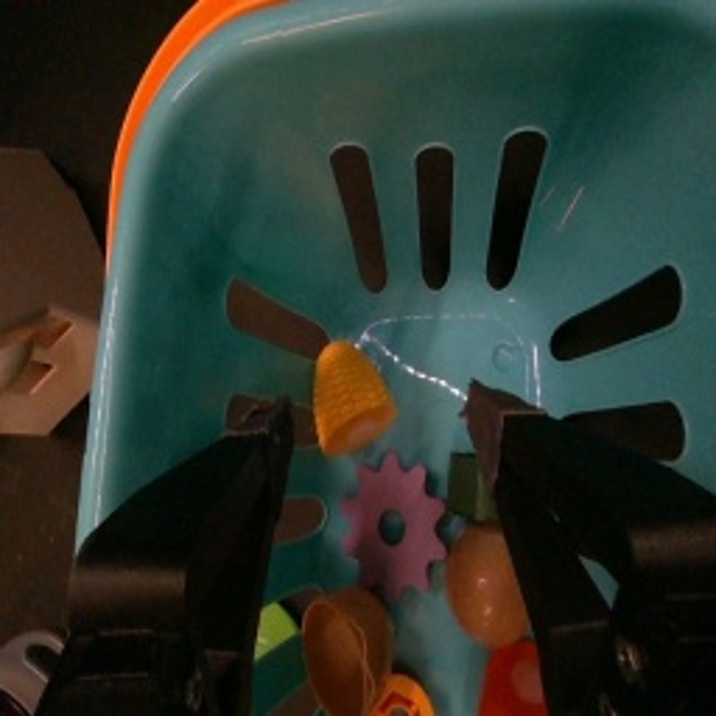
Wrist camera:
Range to the spot at pixel (323,625)? (Unit: m) Reply in plain English. Looks like 0.192 m.
Figure out whether the spot at pixel (616,650) or the spot at pixel (46,527) is nearer the camera. Reply in plain English. The spot at pixel (616,650) is closest.
Tell me the distance from the camera to the spot at pixel (146,255). (Unit: m) Reply in plain English. Somewhere near 0.122 m.
how far away is the spot at pixel (163,295) from the camera in this shot
(Unit: m) Reply in plain English. Estimated at 0.129 m.
what is distance of the spot at pixel (476,669) to the camera
(Unit: m) Reply in plain English. Roughly 0.203 m.
Has the spot at pixel (54,48) got more than 0.1 m of space between it and the camera? True or false? True.
Say how far the spot at pixel (46,527) is from the spot at pixel (163,295). (Unit: m) Reply in plain English. My estimate is 0.202 m.
I'm wondering how far the spot at pixel (54,48) is from the spot at pixel (146,255). (Unit: m) Reply in plain English. My estimate is 0.266 m.
